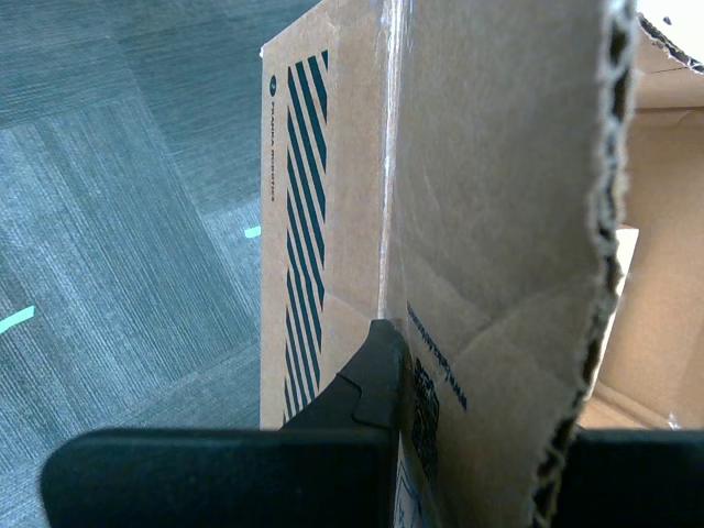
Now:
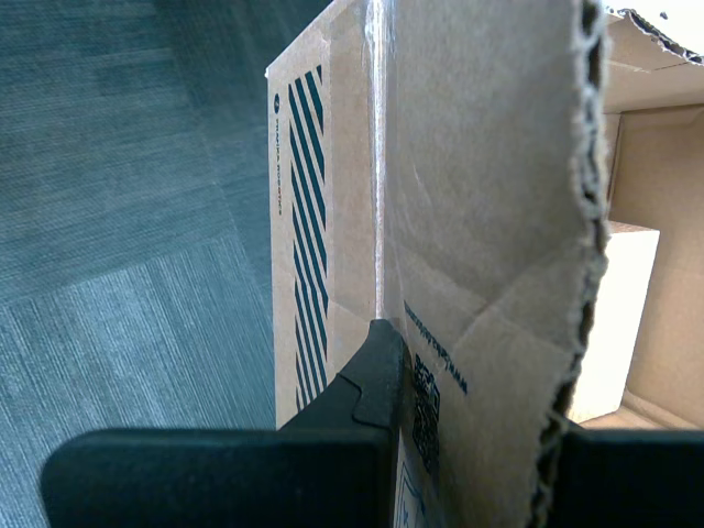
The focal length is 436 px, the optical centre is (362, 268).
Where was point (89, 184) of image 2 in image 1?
out of view
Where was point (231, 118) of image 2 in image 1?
out of view
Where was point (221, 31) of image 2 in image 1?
out of view
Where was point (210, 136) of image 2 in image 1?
out of view
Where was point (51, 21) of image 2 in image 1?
out of view
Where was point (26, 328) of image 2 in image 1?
out of view
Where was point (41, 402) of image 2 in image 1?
out of view
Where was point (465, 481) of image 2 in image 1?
on the gripper
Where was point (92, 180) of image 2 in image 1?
out of view
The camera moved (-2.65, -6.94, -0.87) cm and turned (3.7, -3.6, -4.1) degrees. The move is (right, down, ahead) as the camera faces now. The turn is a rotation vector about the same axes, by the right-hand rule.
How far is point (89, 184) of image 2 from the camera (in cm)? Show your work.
Match in image 1: out of view, so can't triangulate
Depth: about 23.6 cm
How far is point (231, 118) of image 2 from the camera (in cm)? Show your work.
Match in image 1: out of view, so can't triangulate
Depth: about 27.1 cm
